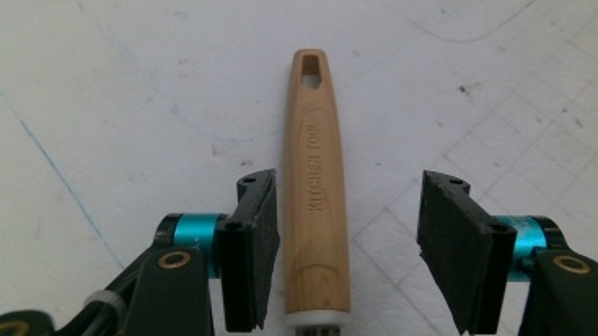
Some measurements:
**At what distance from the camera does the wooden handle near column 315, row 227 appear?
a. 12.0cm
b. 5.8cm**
a.

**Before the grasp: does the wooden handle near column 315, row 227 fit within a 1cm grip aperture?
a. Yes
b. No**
b.

